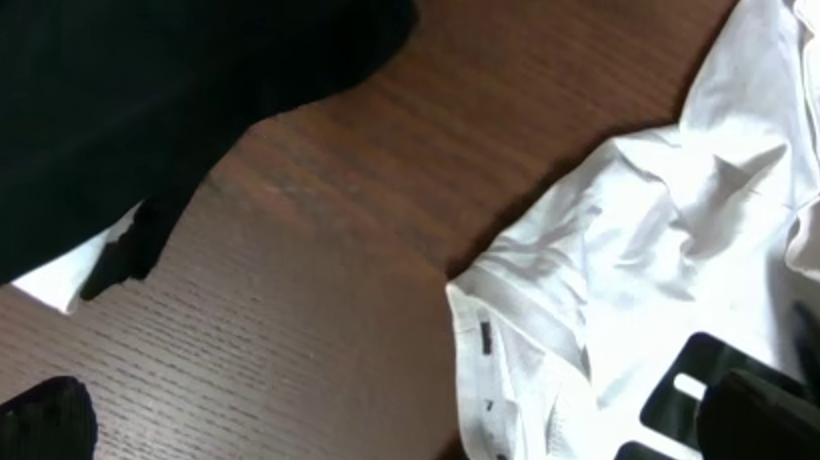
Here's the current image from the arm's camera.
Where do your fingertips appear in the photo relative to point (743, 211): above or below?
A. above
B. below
B
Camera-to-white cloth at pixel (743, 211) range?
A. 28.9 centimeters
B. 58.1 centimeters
A
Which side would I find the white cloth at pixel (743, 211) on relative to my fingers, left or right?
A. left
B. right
B
